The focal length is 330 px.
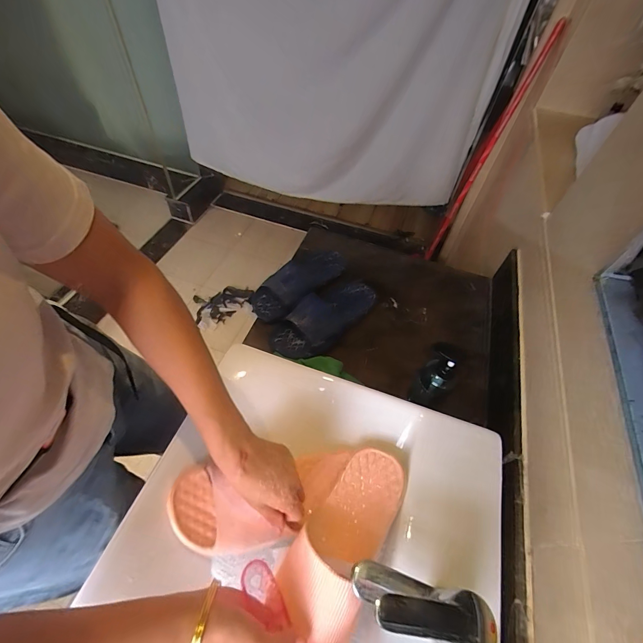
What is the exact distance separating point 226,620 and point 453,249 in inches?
73.57

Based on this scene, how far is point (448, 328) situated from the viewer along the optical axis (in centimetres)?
77.4

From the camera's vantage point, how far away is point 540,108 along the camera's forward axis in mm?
1140

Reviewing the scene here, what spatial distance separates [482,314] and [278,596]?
0.71m

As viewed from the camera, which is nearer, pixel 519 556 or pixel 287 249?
pixel 519 556

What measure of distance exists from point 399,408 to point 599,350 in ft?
0.89

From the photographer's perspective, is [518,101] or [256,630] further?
[518,101]

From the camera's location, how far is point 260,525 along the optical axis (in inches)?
15.45

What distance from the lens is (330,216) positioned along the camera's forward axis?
2170 mm

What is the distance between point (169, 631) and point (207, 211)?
2.14 m

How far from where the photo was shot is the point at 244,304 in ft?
5.36

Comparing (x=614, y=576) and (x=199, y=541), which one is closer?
(x=614, y=576)

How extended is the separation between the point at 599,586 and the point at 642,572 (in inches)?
2.25

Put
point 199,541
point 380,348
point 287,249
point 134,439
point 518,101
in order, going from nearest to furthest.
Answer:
1. point 199,541
2. point 134,439
3. point 380,348
4. point 518,101
5. point 287,249

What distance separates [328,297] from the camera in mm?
762

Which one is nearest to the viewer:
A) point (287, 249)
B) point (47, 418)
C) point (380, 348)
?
point (47, 418)

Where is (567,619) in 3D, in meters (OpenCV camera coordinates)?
(0.256, 0.308, 0.345)

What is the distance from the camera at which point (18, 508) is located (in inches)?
12.28

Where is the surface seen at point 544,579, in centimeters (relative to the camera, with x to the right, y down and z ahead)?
(26.3, 30.3, 39.1)

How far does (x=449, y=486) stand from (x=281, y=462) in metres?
0.23

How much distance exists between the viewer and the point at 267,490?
1.134 ft

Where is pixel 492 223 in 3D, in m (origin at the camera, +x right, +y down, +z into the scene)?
(0.866, -0.498, 1.667)

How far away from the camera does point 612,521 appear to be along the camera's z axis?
32.4 centimetres
